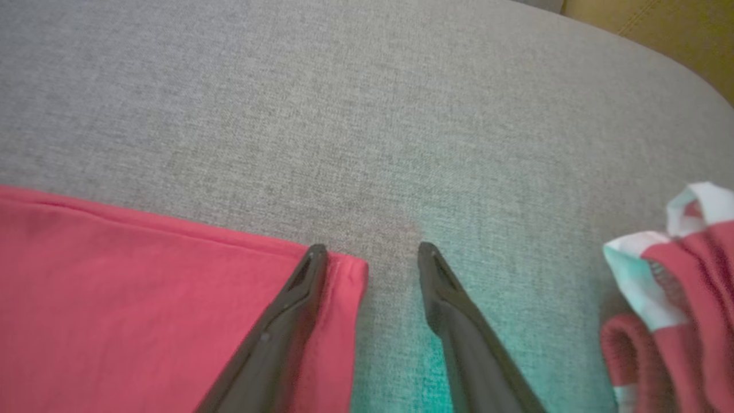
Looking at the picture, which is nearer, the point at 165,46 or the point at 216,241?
the point at 216,241

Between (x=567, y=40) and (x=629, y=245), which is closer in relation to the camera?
(x=629, y=245)

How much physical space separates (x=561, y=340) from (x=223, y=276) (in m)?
0.120

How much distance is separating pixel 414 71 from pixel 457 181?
0.196ft

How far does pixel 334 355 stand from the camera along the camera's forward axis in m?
0.089

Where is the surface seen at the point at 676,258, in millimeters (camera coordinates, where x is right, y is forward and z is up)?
(91, 78, -9)

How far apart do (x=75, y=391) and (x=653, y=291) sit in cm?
17.2

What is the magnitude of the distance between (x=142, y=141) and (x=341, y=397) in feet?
0.371

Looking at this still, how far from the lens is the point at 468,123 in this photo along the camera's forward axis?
12.6cm

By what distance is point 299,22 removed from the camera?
13.4 centimetres

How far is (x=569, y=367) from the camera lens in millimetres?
98

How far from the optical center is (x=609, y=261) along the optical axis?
9.4 centimetres

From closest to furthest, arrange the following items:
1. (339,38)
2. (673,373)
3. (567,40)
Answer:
(673,373)
(339,38)
(567,40)

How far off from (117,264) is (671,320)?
0.551 ft

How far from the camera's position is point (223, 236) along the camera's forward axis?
0.096m

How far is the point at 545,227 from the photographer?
11.3cm

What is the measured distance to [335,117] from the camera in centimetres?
11.6

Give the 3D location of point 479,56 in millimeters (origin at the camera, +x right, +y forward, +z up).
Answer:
(58, 144, 90)

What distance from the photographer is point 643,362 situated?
8.3cm

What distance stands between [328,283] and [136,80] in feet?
0.368

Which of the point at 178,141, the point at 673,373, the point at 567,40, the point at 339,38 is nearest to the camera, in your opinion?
the point at 673,373

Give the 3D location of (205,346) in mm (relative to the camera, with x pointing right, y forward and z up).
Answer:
(-49, 85, -36)

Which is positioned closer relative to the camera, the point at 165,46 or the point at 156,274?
the point at 156,274
